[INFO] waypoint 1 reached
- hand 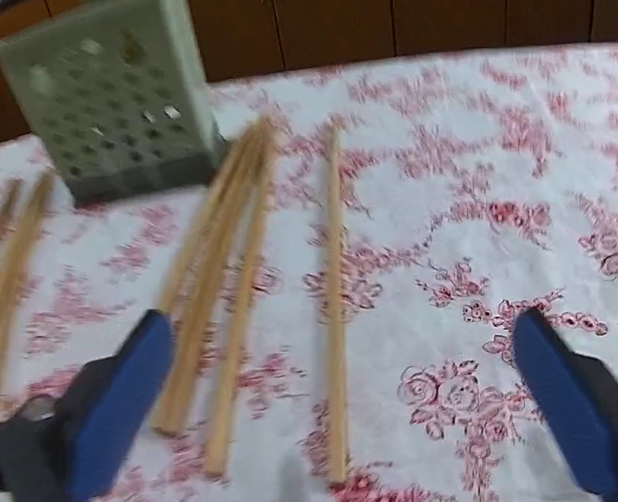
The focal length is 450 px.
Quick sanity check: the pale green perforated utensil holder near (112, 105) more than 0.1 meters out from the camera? Yes.
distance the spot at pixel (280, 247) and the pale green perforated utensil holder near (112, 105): Roughly 0.145 meters.
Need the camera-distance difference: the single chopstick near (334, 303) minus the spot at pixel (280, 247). Roughly -0.036 meters.
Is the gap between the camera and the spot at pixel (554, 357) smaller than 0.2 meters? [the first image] Yes.
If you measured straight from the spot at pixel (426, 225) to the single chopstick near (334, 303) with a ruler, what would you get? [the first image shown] Roughly 0.072 meters.
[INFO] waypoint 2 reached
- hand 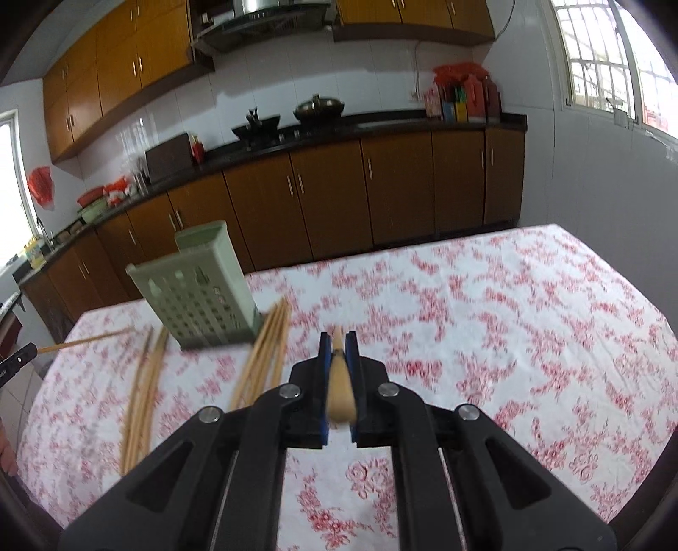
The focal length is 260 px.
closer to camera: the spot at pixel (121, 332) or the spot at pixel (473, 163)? The spot at pixel (121, 332).
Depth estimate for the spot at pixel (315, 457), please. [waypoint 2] Roughly 0.183 meters.
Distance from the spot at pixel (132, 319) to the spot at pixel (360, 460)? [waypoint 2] Roughly 0.465 meters.
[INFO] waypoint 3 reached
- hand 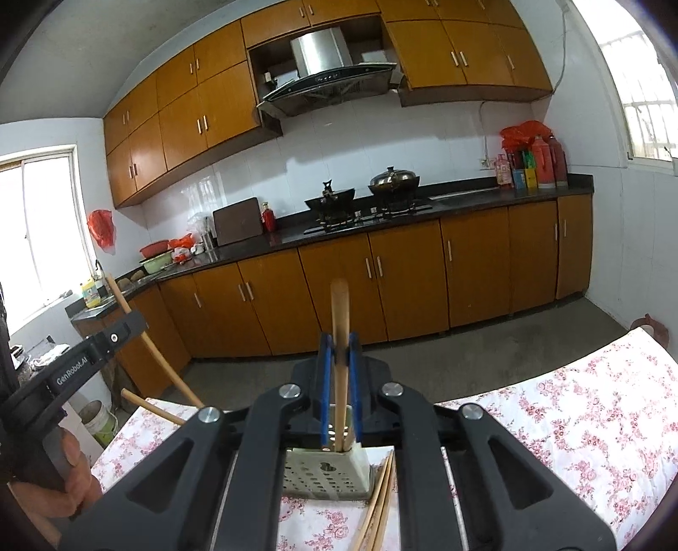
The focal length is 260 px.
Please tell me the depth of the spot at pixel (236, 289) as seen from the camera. Roughly 1.478 meters.
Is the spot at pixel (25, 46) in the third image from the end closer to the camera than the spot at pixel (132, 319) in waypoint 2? Yes.
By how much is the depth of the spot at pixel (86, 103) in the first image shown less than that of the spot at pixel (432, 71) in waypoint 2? 1.157 meters.
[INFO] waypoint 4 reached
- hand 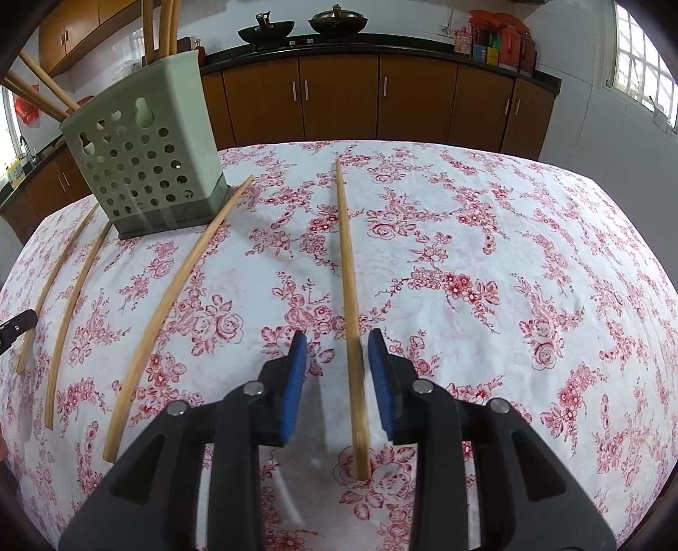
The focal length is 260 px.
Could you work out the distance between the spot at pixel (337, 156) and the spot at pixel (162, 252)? Roughly 0.201 meters.
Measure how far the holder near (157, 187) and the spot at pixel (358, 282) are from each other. Roughly 0.176 meters.
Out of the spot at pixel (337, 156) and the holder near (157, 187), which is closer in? The holder near (157, 187).
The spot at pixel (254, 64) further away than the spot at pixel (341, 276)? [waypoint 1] Yes.
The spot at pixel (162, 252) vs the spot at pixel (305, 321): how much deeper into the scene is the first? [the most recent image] Roughly 0.039 meters.
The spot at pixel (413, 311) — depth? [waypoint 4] Roughly 0.140 meters.
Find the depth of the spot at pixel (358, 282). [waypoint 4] Roughly 0.155 meters.
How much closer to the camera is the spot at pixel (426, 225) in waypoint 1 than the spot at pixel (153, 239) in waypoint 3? 1.836 meters.
